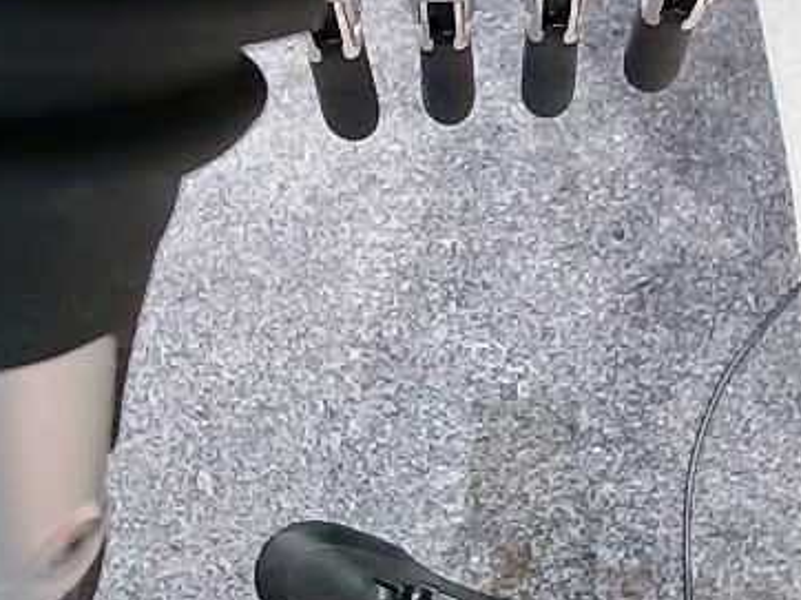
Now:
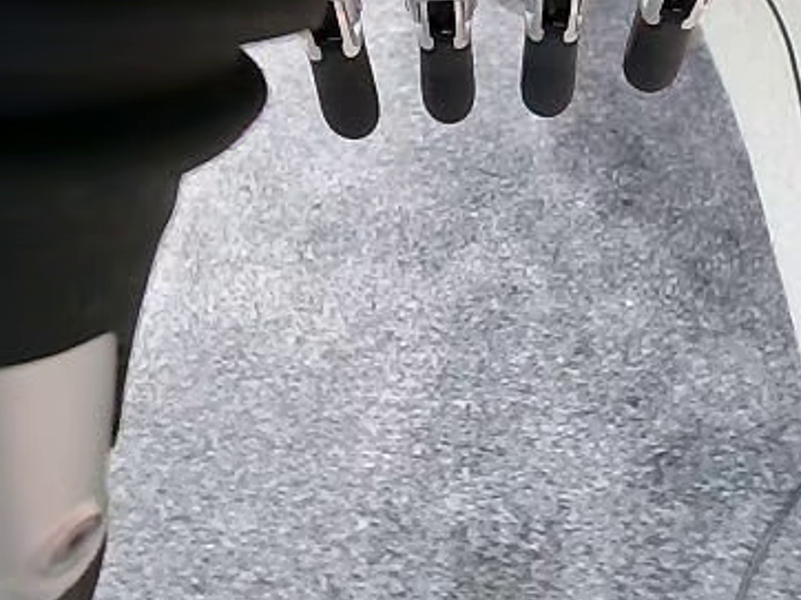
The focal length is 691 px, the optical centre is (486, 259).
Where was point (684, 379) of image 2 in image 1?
[671, 211]
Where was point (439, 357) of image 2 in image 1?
[423, 198]
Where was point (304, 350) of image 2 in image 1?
[287, 196]
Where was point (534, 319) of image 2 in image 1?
[519, 158]
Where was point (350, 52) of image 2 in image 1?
on the gripper
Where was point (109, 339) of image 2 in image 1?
on the gripper
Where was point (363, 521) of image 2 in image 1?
[356, 352]
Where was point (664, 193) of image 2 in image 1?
hidden
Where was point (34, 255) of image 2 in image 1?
on the gripper
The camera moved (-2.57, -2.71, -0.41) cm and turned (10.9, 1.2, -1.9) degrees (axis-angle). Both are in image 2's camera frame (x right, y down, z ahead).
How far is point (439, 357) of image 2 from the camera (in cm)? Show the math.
Match in image 1: (423, 198)
Lens distortion: small
With the camera's turn undone = (423, 198) rotated by (-10.9, -1.2, 1.9) degrees = (408, 328)
Disparity in x = 408 - 439 = -31 px
Pixels from centre = 408 - 486 = -78 px
Depth = (focal length × move right - pixels from centre × move ahead) / disparity = (691 × (-2.57) - (-78) × (-0.41)) / (-31) = (-1775.87 - 31.98) / (-31) = -1807.85 / (-31) = 58.3 cm
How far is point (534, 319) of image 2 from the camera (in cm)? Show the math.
Match in image 1: (519, 158)
Lens distortion: small
With the camera's turn undone = (519, 158) rotated by (-10.9, -1.2, 1.9) degrees = (505, 291)
Disparity in x = 505 - 534 = -29 px
Pixels from centre = 505 - 486 = 19 px
Depth = (focal length × move right - pixels from centre × move ahead) / disparity = (691 × (-2.57) - 19 × (-0.41)) / (-29) = (-1775.87 - (-7.79)) / (-29) = -1768.08 / (-29) = 61.0 cm
